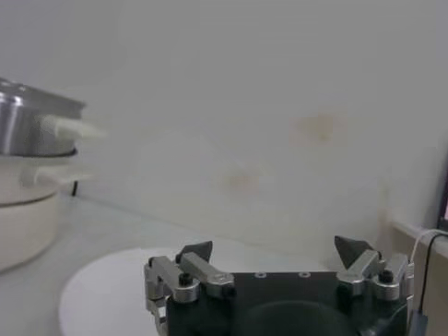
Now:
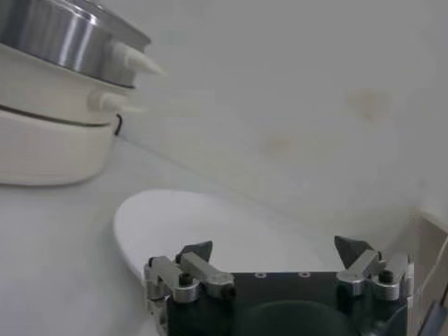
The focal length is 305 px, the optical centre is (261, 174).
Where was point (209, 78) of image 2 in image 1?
[161, 125]
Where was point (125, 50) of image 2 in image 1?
[54, 122]
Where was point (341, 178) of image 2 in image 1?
[307, 201]
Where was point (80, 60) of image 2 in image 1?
[9, 142]
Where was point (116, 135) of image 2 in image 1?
[73, 196]
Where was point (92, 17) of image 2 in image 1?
[17, 98]
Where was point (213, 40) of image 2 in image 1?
[159, 87]
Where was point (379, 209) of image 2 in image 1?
[349, 224]
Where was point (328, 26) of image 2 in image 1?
[268, 59]
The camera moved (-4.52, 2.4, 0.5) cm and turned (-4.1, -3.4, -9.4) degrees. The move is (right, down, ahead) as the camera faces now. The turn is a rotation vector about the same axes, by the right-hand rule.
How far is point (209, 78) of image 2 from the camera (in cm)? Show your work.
Same point in image 1: (161, 125)
Lens distortion: small
With the camera's turn undone = (161, 125) rotated by (4.1, 3.4, 9.4) degrees = (190, 89)
Disparity in x = 190 - 209 = -19 px
Pixels from centre = 190 - 261 = -71 px
Depth = (focal length * move right - pixels from centre * move ahead) / disparity = (305 * (-4.52) - (-71) * 0.5) / (-19) = (-1378.6 - (-35.5)) / (-19) = -1343.1 / (-19) = 70.7 cm
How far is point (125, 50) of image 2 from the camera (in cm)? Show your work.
Same point in image 1: (54, 122)
Lens distortion: small
With the camera's turn undone = (54, 122) rotated by (4.1, 3.4, 9.4) degrees = (89, 70)
Disparity in x = 89 - 125 = -36 px
Pixels from centre = 89 - 261 = -172 px
Depth = (focal length * move right - pixels from centre * move ahead) / disparity = (305 * (-4.52) - (-172) * 0.5) / (-36) = (-1378.6 - (-86)) / (-36) = -1292.6 / (-36) = 35.9 cm
